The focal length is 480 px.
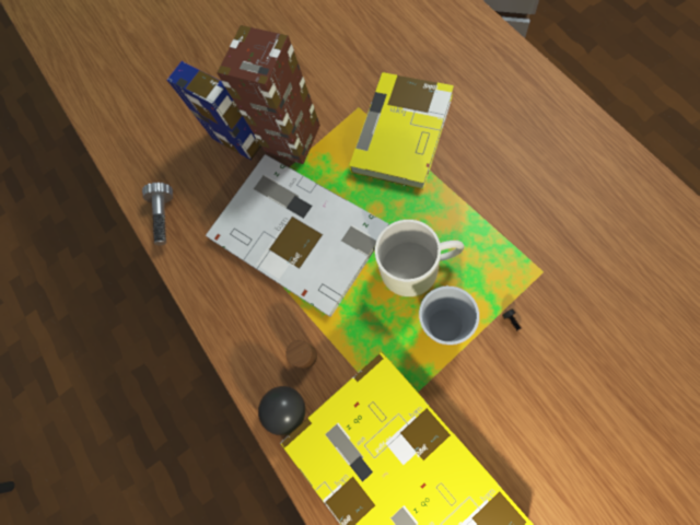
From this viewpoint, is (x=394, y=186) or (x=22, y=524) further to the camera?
(x=22, y=524)

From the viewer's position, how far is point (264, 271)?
75.8 cm

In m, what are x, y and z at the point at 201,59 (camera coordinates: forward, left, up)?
(0.915, 0.281, 0.385)

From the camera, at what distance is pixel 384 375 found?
0.653 metres

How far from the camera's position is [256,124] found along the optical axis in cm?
73.6

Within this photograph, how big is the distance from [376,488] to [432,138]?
52.1 centimetres

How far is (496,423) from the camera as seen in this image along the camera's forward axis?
0.666 m

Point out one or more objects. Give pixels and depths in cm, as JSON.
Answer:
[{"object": "cup", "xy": [448, 315], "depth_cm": 71.2}, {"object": "cylinder", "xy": [301, 354], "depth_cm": 68.7}, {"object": "ball", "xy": [281, 410], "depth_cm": 64.6}, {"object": "book", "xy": [298, 233], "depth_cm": 76.8}]

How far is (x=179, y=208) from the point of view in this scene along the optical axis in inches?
32.71

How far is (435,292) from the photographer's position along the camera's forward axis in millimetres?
638

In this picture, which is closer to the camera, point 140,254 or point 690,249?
point 690,249

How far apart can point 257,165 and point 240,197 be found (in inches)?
2.46

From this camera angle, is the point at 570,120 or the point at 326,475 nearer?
the point at 326,475

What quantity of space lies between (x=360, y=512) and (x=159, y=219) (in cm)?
53.9

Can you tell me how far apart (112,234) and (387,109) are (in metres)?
1.161

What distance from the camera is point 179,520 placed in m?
1.302

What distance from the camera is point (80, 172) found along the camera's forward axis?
1668mm

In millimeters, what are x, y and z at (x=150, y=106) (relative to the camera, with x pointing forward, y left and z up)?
(901, 373, 291)
